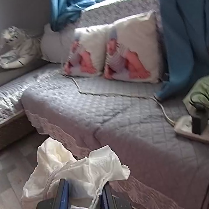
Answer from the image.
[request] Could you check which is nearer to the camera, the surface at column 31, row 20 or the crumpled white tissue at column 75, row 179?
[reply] the crumpled white tissue at column 75, row 179
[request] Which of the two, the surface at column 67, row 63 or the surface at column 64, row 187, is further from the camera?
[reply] the surface at column 67, row 63
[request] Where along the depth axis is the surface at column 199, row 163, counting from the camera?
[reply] about 0.411 meters
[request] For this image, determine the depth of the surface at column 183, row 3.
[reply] about 0.818 meters
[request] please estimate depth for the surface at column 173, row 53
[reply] about 0.847 meters
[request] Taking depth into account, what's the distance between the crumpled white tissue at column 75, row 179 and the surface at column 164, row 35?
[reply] about 0.938 meters
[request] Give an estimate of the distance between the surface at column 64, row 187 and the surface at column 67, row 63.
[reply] about 1.413 meters
